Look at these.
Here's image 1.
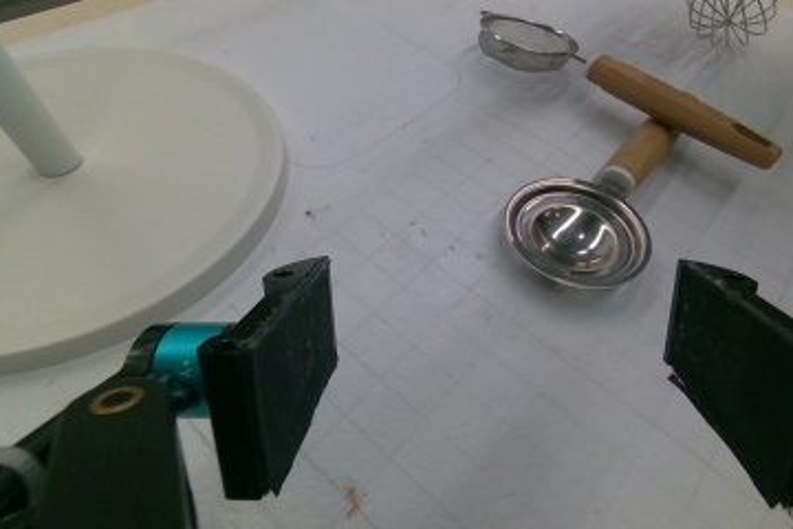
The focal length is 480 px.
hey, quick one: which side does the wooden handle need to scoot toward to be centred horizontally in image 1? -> left
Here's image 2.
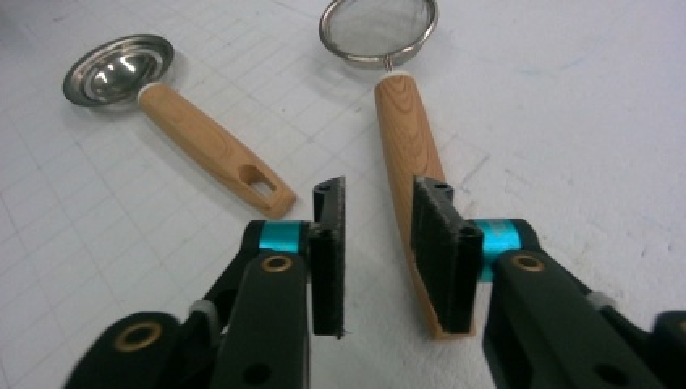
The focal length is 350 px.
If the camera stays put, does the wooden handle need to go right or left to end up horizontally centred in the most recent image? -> right
